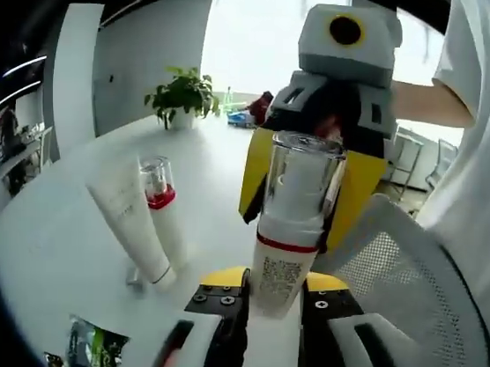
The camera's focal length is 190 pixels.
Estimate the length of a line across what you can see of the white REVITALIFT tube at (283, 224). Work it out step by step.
Real span: about 2.6 cm
Edge pixels: (259, 220), (323, 231)
Span in pixels = sqrt((323 - 259)^2 + (231 - 220)^2) = 65 px
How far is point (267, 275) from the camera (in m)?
0.080
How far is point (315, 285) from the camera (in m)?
0.087
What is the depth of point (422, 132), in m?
1.949
